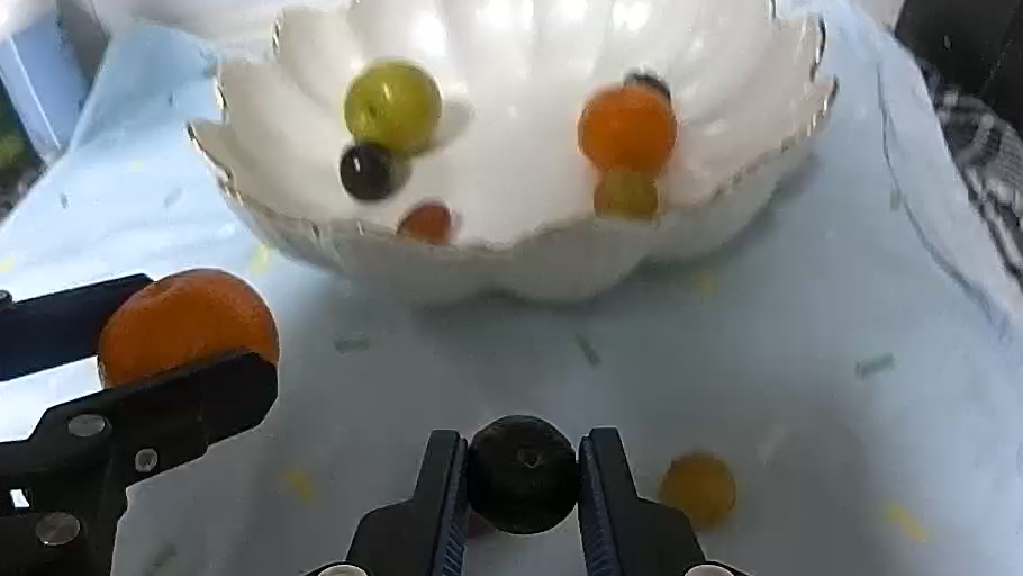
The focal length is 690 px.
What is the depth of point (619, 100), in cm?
29.5
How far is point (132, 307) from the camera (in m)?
0.145
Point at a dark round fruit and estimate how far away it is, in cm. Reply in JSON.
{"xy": [522, 476], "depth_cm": 11.4}
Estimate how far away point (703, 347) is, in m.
0.235
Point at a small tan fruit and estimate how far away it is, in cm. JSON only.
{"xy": [696, 487], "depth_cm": 18.3}
